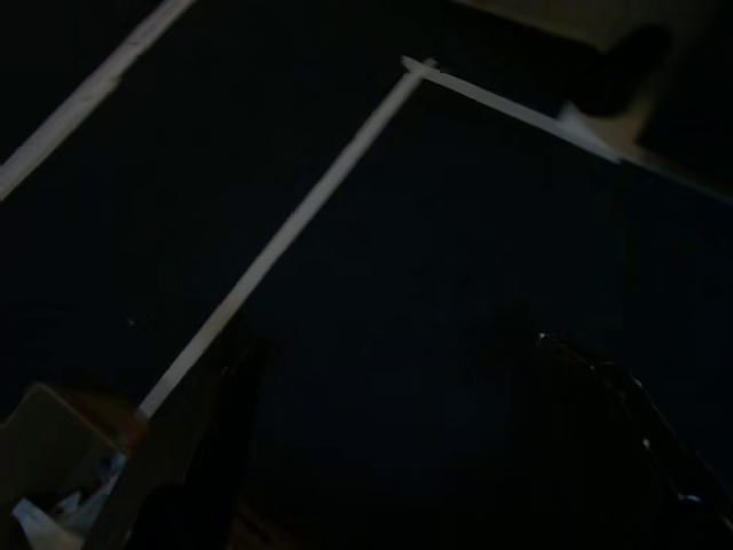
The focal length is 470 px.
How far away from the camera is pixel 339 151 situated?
846mm

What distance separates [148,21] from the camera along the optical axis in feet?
3.302

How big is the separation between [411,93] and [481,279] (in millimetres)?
388

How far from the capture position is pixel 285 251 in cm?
77.4

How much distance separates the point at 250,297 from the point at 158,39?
638 mm

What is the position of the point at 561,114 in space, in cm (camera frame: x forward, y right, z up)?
(83.6, 34.3, 28.7)

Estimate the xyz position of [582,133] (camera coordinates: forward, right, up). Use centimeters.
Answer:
(81.9, 37.3, 24.7)

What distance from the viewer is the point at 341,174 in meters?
0.822

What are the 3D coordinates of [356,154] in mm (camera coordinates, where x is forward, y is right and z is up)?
(835, -24, 214)

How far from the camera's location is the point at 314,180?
836 mm

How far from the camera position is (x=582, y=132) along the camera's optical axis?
82.0 cm

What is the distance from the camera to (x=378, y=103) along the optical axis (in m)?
0.877

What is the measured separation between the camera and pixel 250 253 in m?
0.787

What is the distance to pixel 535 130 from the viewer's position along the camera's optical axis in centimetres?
82.8
